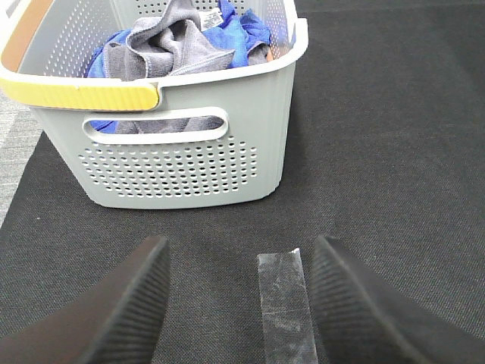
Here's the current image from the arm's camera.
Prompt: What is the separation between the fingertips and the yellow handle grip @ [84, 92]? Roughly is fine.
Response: 9 inches

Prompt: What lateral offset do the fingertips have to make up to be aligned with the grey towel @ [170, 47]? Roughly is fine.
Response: 3 inches left

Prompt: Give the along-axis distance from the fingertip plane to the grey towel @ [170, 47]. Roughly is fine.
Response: 12 inches

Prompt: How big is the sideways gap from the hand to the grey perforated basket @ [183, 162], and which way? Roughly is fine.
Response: 2 inches left

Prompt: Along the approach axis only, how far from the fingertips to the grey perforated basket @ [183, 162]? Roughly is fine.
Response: 9 inches

